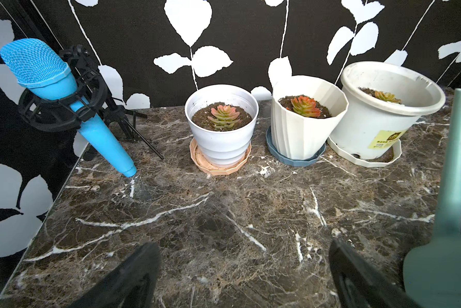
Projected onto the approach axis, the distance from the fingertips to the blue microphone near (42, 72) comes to 14.5 cm.
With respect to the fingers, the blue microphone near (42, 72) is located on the left.
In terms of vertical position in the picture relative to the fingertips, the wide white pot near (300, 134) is further up.
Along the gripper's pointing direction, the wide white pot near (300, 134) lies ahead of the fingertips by 22.8 cm.
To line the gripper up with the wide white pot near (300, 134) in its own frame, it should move 10.2 cm to the right and 2.8 cm down.
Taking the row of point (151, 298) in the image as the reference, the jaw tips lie above it.
